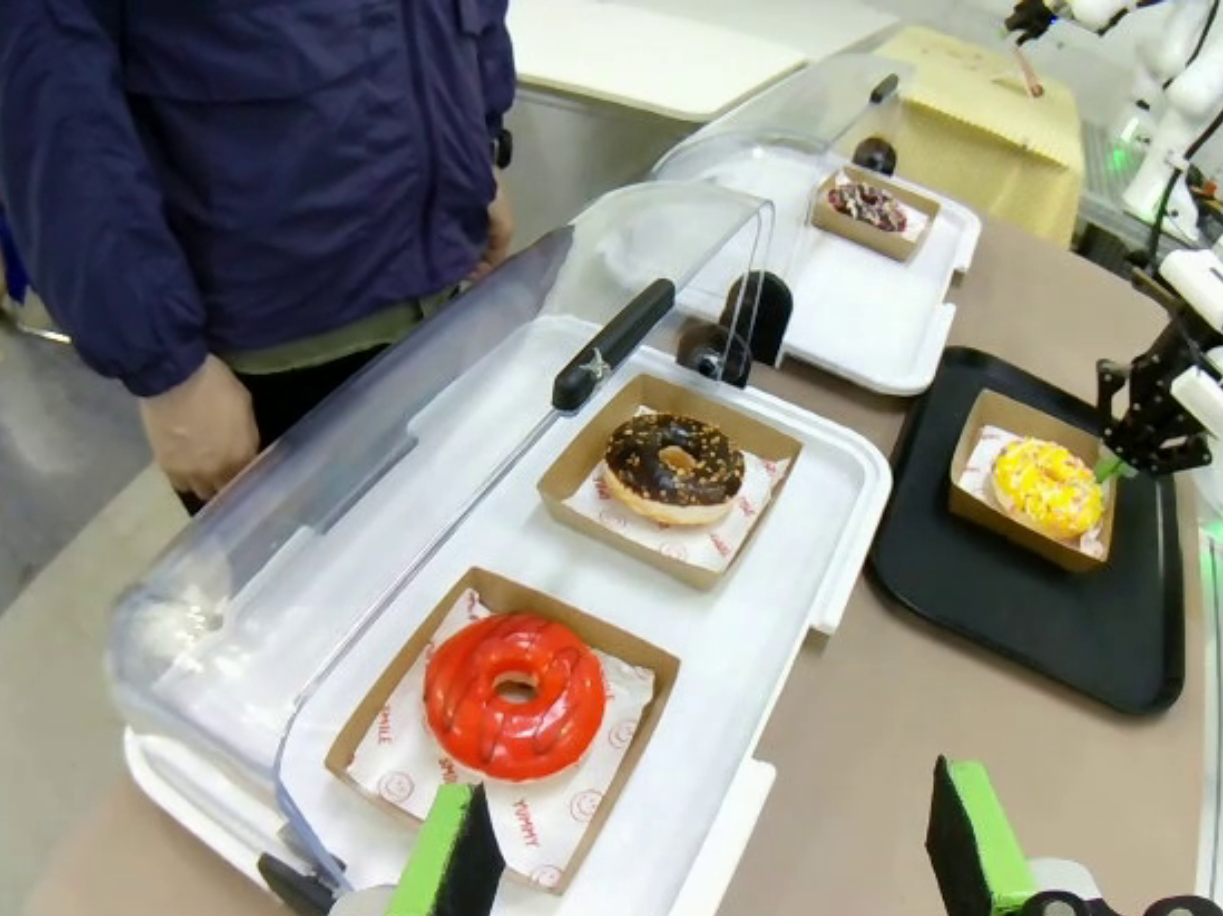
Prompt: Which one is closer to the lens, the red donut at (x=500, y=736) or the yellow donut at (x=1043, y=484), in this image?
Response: The red donut.

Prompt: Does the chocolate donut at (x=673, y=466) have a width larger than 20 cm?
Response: No.

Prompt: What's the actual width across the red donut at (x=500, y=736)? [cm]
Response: Roughly 9.2 cm.

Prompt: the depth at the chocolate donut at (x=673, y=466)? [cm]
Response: Roughly 52.6 cm.

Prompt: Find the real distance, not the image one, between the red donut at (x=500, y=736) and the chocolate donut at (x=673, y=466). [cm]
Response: Roughly 22.4 cm.

